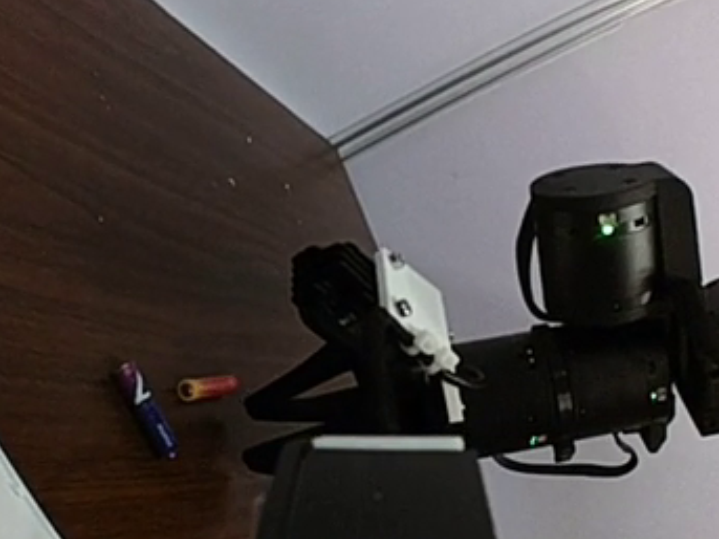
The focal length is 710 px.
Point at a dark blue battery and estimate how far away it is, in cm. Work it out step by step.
Position in the image: (128, 374)
Edge pixels: (122, 365), (171, 457)
Apparent span = √((171 − 122)² + (457 − 365)²) = 104 px
True span ≈ 4.4 cm
Distance from the camera = focal length × true span ÷ apparent span = 710 × 4.4 ÷ 104 = 30.0 cm
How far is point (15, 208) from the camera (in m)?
0.270
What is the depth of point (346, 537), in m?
0.064
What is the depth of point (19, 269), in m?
0.259
